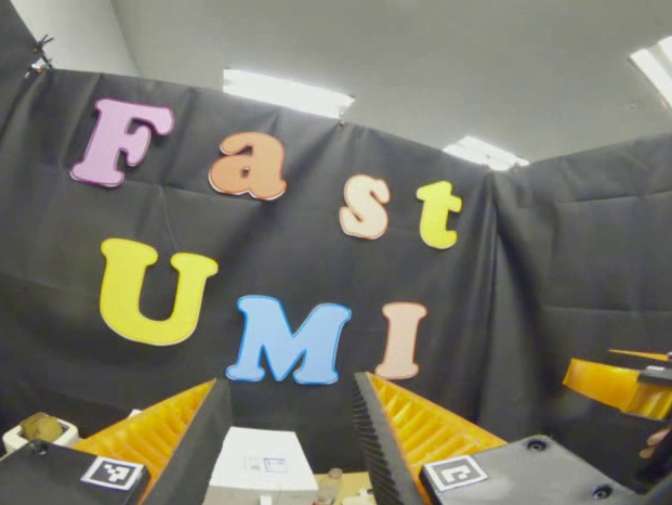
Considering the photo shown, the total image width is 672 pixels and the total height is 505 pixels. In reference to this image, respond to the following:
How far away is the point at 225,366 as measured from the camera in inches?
38.08

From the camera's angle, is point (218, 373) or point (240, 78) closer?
point (218, 373)

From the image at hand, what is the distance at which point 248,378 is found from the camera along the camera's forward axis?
3.221 ft

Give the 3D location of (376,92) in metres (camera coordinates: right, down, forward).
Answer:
(0.432, -1.735, 3.017)

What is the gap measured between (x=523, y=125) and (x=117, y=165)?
3653mm

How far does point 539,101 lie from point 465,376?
2991 mm

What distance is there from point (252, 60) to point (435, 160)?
2.426 meters

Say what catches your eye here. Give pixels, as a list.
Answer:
- small white microwave (258, 497)

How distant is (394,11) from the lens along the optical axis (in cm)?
201.2

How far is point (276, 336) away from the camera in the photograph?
103.5 centimetres

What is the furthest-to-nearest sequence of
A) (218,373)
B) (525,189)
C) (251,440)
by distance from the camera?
(525,189), (218,373), (251,440)

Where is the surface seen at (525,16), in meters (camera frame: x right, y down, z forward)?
(1.552, -1.937, 1.742)

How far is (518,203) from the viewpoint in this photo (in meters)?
1.313

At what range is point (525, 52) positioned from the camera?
6.962 ft

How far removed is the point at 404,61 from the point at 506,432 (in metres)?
3.028

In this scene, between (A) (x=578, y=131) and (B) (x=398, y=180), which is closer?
(B) (x=398, y=180)

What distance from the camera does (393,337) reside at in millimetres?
1155

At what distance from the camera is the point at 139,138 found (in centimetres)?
95.2
